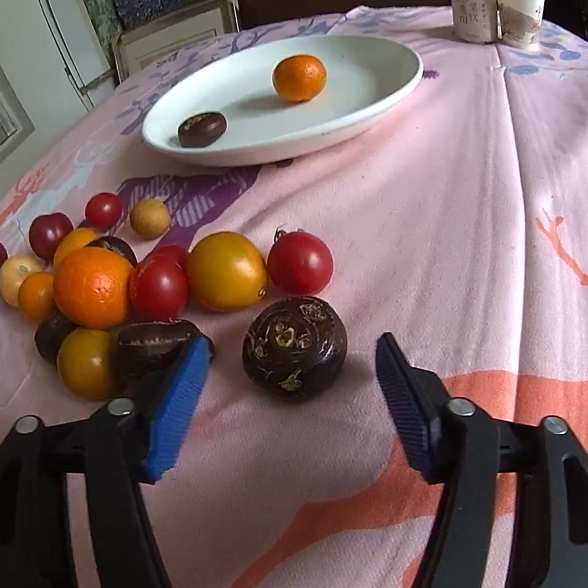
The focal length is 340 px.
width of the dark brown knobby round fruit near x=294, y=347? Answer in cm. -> 3.8 centimetres
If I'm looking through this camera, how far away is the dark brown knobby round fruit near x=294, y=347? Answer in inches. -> 4.7 inches
